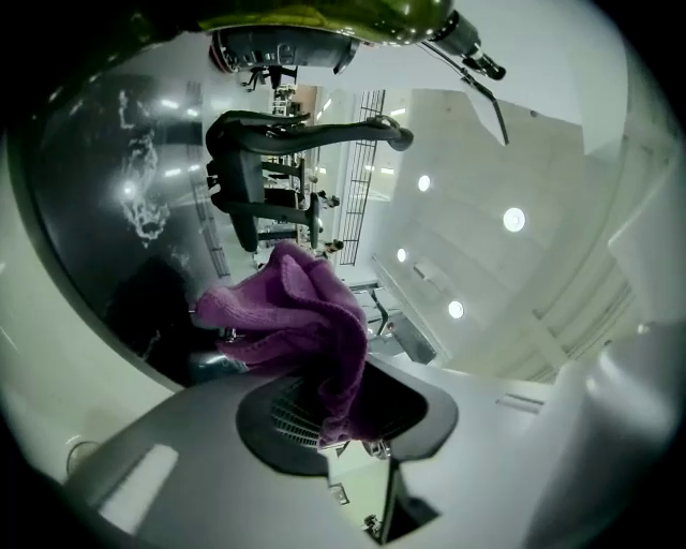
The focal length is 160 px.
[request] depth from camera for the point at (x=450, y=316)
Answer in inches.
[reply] ~158.6 in.
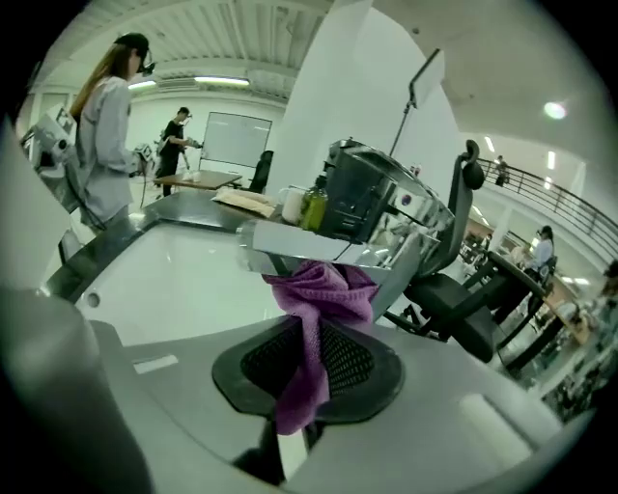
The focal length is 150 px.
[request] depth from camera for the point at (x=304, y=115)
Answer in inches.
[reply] ~26.4 in.
